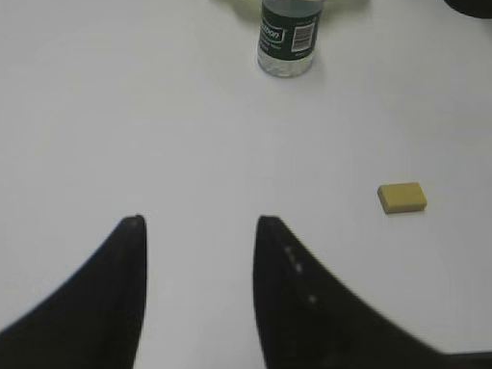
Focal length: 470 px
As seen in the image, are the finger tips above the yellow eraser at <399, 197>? No
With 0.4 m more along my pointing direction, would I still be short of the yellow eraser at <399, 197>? No
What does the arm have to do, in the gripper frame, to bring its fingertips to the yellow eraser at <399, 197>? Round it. Right 17 cm, then down 12 cm, then forward 24 cm
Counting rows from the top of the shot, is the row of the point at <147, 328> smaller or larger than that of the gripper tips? Larger
